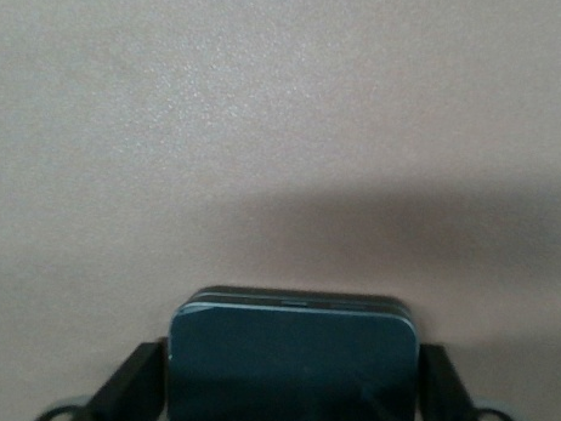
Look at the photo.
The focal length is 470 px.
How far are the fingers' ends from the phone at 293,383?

2.9 centimetres

